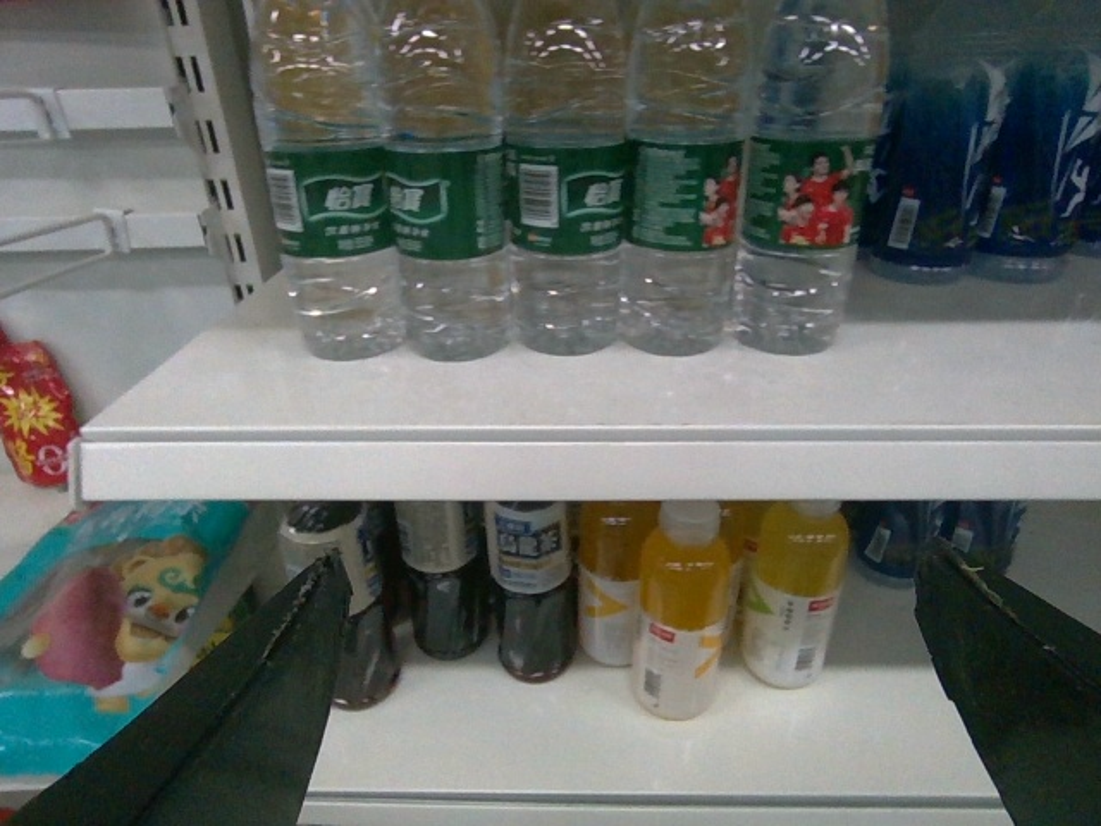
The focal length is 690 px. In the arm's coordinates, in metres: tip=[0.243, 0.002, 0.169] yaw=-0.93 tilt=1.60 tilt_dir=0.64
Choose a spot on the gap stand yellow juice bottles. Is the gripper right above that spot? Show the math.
Gap stand yellow juice bottles: at (683, 603)
Going straight down, the gripper lands: below the image
Gap right in the image ~ 0.072 m
Gap up in the image ~ 0.277 m
Image right, in the arm's axes = (cos(yaw), sin(yaw)) = (cos(-0.93), sin(-0.93)) = (0.598, -0.802)
Image up, in the arm's axes = (-sin(yaw), cos(yaw)) = (0.802, 0.598)
Move = gap right * image right + gap up * image up = 0.072 * (0.598, -0.802) + 0.277 * (0.802, 0.598) = (0.265, 0.108) m
Target = tip + move = (0.243, 0.002) + (0.265, 0.108) = (0.508, 0.110) m
Distance to move = sqrt(0.265**2 + 0.108**2) = 0.286 m
Lined up (within 0.02 m)? 0.286 >= 0.02, so no
